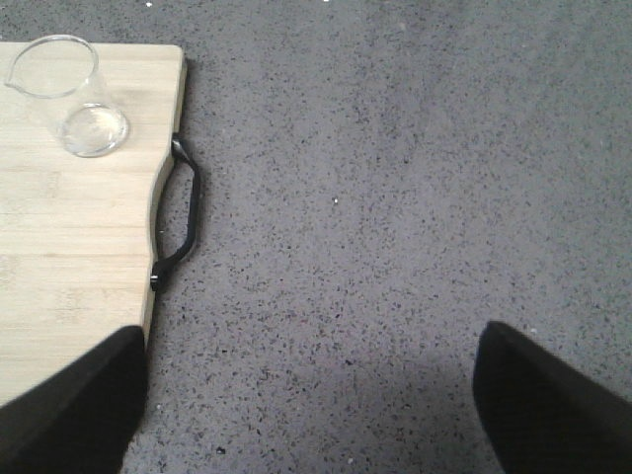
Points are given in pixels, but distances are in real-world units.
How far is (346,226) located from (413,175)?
0.214 feet

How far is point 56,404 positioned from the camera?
0.261 ft

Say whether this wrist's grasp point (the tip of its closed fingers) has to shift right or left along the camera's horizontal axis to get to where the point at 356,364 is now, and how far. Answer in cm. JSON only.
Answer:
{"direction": "right", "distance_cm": 2.1}

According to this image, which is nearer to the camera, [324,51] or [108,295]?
[108,295]

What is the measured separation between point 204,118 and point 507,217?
0.23 metres

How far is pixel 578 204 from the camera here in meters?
0.34

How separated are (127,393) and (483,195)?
288 mm

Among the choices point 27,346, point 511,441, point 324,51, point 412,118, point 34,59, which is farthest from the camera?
point 324,51

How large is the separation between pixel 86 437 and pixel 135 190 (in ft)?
0.79

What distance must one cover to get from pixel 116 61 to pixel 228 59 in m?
0.08

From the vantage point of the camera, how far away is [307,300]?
0.30m

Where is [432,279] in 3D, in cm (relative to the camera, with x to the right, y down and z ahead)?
(7.1, 3.4, 30.6)

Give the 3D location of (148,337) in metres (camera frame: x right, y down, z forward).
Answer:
(-0.099, 0.064, 0.281)

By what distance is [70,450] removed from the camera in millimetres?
81

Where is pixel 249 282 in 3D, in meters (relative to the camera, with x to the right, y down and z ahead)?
(-0.044, 0.035, 0.300)

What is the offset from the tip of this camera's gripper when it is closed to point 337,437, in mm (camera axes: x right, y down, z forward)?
(9, 82, 143)

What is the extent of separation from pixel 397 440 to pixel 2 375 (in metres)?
0.21

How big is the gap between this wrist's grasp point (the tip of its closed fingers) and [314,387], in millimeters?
166

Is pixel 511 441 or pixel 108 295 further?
pixel 108 295

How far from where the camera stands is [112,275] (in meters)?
0.28

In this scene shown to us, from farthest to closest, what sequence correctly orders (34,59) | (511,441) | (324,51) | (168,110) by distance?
1. (324,51)
2. (168,110)
3. (34,59)
4. (511,441)

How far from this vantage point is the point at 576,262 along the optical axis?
31.7 cm

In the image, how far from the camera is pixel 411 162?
1.146 feet

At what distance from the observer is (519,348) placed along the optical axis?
0.10 meters

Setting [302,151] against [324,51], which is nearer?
[302,151]

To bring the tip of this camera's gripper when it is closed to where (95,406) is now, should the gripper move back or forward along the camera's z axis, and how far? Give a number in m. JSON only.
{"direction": "back", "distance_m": 0.028}

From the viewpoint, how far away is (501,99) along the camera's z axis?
0.38m
